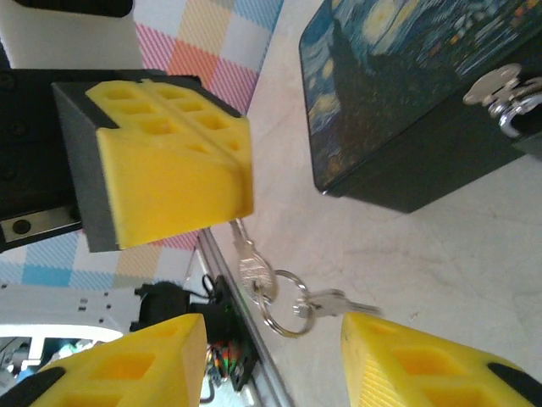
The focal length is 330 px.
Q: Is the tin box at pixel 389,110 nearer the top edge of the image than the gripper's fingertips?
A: Yes.
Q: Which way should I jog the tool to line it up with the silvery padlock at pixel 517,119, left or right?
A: From the hand's current position, the silvery padlock at pixel 517,119 is to the right.
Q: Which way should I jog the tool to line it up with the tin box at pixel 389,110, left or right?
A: From the hand's current position, the tin box at pixel 389,110 is to the right.
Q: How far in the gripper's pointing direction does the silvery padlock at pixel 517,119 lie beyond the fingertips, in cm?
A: Along the tool axis, the silvery padlock at pixel 517,119 sits beyond the tool tip by 9.7 centimetres.
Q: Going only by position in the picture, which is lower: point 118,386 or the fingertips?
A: In the picture, point 118,386 appears lower than the fingertips.
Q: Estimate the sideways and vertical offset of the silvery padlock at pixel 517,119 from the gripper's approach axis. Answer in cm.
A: In gripper coordinates, pointing the fingers straight at the silvery padlock at pixel 517,119 calls for a shift of 12.1 centimetres right and 3.8 centimetres up.
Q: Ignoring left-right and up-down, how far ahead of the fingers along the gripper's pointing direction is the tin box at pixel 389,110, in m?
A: Along the gripper's pointing direction, the tin box at pixel 389,110 lies ahead of the fingertips by 0.124 metres.
